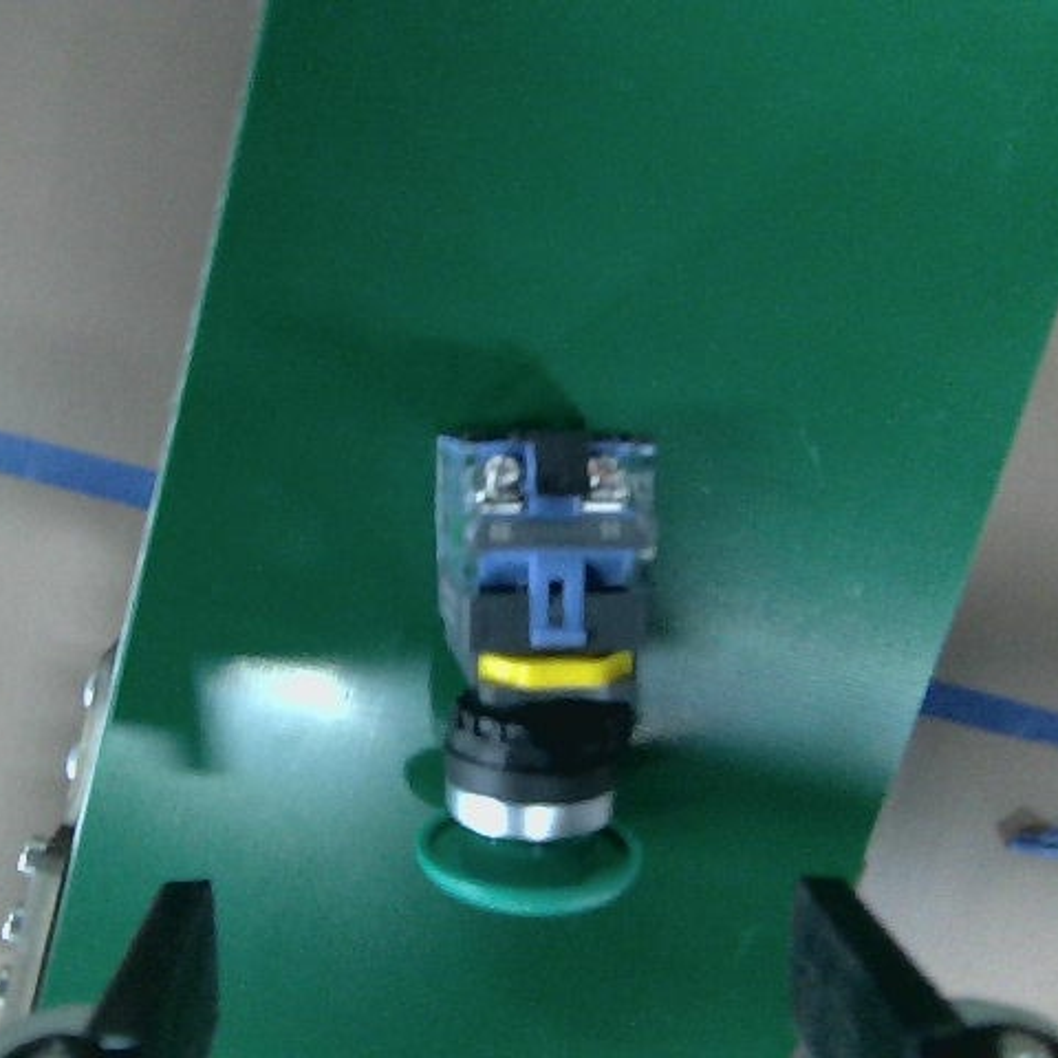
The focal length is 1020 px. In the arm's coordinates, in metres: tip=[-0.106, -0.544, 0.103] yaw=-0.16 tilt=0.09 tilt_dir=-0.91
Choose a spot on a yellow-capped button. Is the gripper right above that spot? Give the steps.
Yellow-capped button: at (552, 671)
Going straight down, the gripper lands at: (490, 837)
Gap right in the image ≈ 0.009 m
Gap up in the image ≈ 0.033 m
Image right, in the arm's axes = (cos(yaw), sin(yaw)) = (cos(-0.16), sin(-0.16)) = (0.987, -0.159)
Image up, in the arm's axes = (-sin(yaw), cos(yaw)) = (0.159, 0.987)
Move = gap right × image right + gap up × image up = 0.009 × (0.987, -0.159) + 0.033 × (0.159, 0.987) = (0.014, 0.031) m
New position = tip + move = (-0.106, -0.544) + (0.014, 0.031) = (-0.092, -0.513) m
Length of the move = √(0.014² + 0.031²) = 0.034 m
Lined up (within 0.02 m)? 0.034 ≥ 0.02, so no
